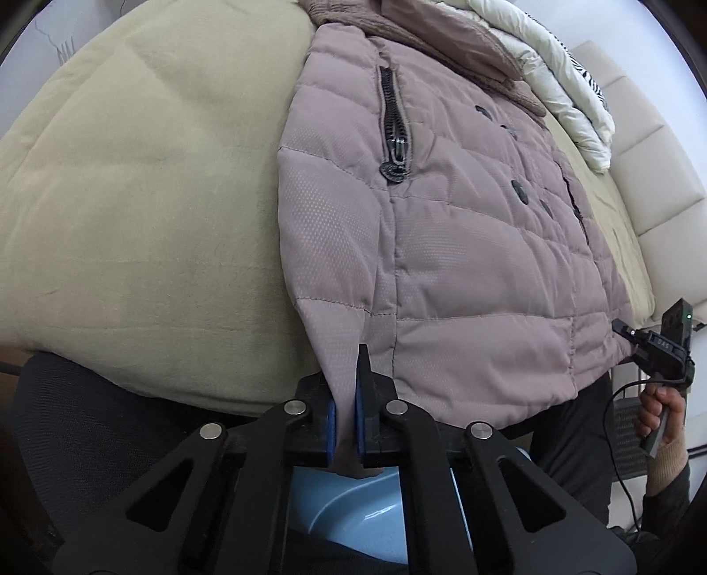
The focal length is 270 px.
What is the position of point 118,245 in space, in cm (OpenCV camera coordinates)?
(-12.7, -2.3, 10.8)

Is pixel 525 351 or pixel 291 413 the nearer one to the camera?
pixel 291 413

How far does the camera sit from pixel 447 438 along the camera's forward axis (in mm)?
71

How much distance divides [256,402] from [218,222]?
0.307 feet

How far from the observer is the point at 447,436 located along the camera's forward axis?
7.1cm

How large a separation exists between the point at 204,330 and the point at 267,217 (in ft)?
0.216

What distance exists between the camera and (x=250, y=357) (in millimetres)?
123

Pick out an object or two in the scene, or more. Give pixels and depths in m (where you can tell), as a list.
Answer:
- mauve quilted puffer jacket [464,248]: 0.155 m
- white duvet [561,84]
- beige bed [146,208]: 0.116 m
- cream padded headboard [654,177]

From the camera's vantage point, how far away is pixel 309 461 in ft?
0.219

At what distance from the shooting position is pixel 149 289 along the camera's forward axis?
0.110 m

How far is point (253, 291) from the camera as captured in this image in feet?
0.416

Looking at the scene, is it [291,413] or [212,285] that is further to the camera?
[212,285]

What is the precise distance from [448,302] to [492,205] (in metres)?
0.089

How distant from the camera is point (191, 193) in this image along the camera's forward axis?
125mm

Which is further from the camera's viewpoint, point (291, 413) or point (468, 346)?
point (468, 346)

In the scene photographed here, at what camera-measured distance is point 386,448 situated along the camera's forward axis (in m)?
0.068

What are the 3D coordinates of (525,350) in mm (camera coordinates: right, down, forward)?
(126, 45, 161)
